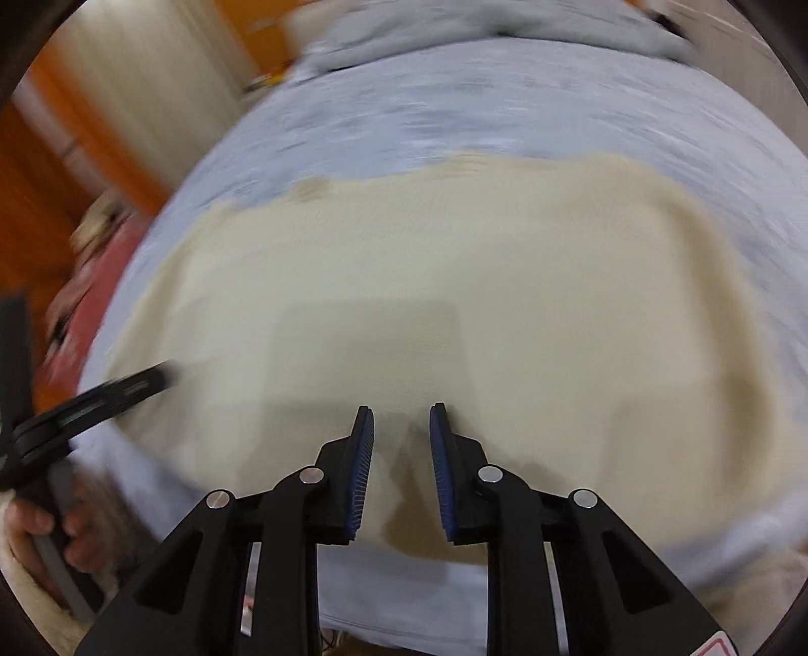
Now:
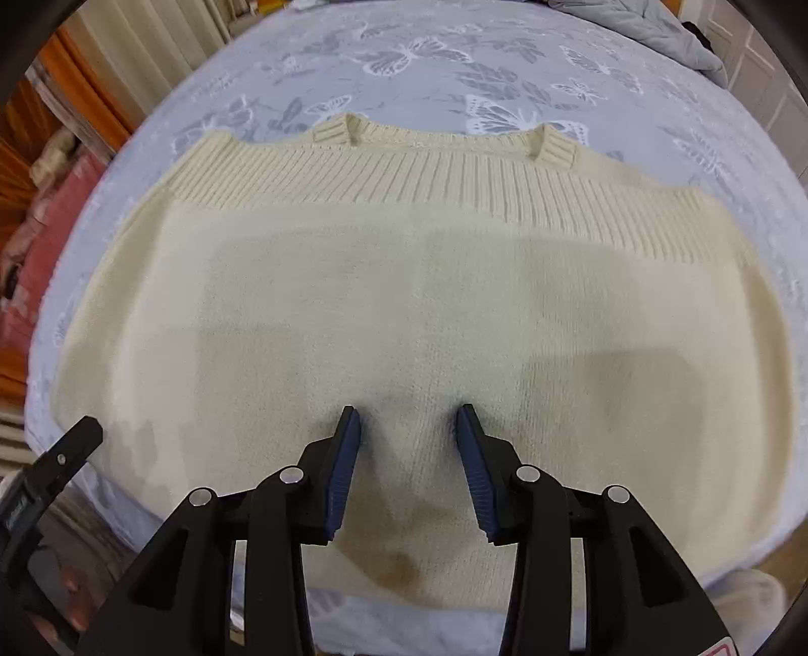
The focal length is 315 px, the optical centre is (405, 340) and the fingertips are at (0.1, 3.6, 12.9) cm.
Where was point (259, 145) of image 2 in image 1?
[256, 209]
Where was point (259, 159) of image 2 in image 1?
[257, 219]
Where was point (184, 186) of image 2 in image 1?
[199, 245]
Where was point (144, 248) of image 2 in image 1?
[170, 293]
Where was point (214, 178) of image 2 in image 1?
[220, 238]
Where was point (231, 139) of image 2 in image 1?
[232, 207]
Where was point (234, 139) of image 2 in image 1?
[235, 208]
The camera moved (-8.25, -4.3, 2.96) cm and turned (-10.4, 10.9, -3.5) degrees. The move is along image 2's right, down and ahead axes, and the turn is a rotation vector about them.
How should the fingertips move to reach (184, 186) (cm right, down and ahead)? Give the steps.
Same point in image 1: (199, 245)
Lens distortion: significant, but it mostly cancels in the depth
Corrected for the turn = (199, 245) rotated by (10.4, -10.9, 3.5) degrees = (85, 136)
Parallax in x = 85 - 184 = -99 px
Pixels from centre = 85 - 405 = -320 px
Depth = (focal length × move right - pixels from centre × move ahead) / parallax = (315 × (-8.25) - (-320) × 2.96) / (-99) = (-2598.75 - (-947.2)) / (-99) = -1651.55 / (-99) = 16.7 cm
Right of the camera ≈ -16.2 cm
Down from the camera ≈ -11.3 cm
From the fingertips = (right, down, depth) - fingertips = (-16.2, -11.3, 16.7) - (0.1, 3.6, 12.9) = (-16.3, -14.9, 3.8) cm
Between the fingers? no
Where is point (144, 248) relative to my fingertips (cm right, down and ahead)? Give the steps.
Same point in image 1: (170, 293)
Lens distortion: too large to triangulate
Estimated depth ≈ 15.3 cm
Right of the camera ≈ -18.0 cm
Down from the camera ≈ -6.4 cm
From the fingertips = (right, down, depth) - fingertips = (-18.0, -6.4, 15.3) - (0.1, 3.6, 12.9) = (-18.1, -10.0, 2.4) cm
Between the fingers? no
